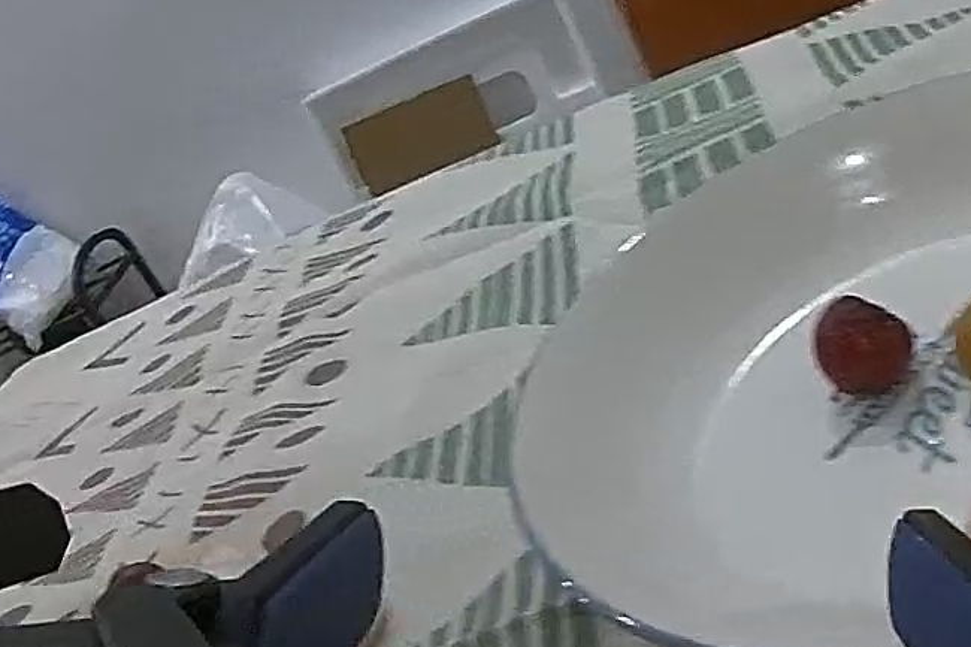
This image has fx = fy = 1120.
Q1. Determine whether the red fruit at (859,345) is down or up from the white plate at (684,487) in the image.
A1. up

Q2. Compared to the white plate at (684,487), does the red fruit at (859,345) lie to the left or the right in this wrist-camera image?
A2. right

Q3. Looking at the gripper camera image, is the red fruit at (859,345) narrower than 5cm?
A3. yes

